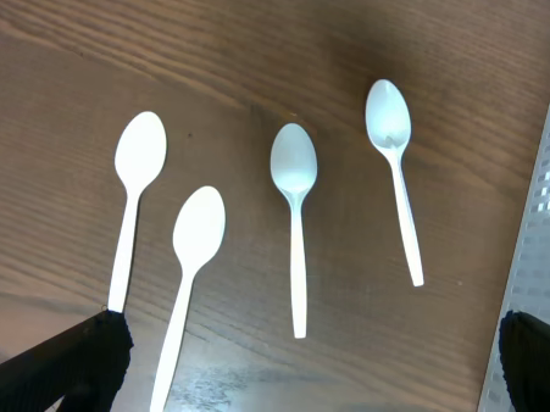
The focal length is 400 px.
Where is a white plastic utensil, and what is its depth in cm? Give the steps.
Pixel: (292, 160)
Endpoints: (293, 123), (293, 322)
Size in pixels = 322 - 123 = 199 px
Real size ≈ 15.8 cm
Depth = focal length · real size / size in pixels = 400 · 15.8 / 199 = 31.8 cm
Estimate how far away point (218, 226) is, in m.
0.31
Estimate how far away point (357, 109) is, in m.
0.34
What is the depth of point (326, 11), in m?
0.35
